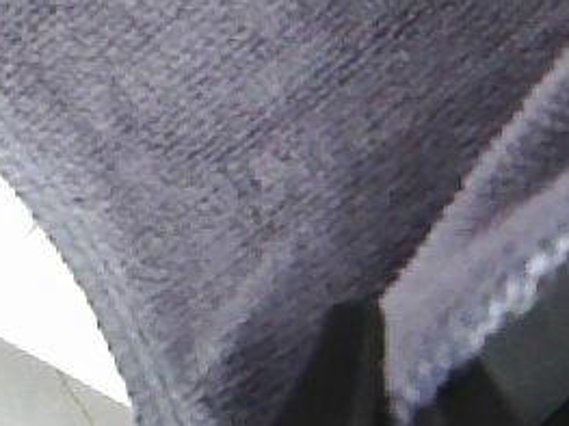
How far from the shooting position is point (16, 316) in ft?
1.786

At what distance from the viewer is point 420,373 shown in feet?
0.330

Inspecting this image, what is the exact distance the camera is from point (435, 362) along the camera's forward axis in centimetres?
10.2

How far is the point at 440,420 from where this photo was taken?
0.093m

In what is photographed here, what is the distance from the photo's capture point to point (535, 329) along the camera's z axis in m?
0.345

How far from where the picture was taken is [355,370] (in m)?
0.102

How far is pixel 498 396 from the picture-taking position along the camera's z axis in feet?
0.318

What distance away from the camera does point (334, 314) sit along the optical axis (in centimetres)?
11.6
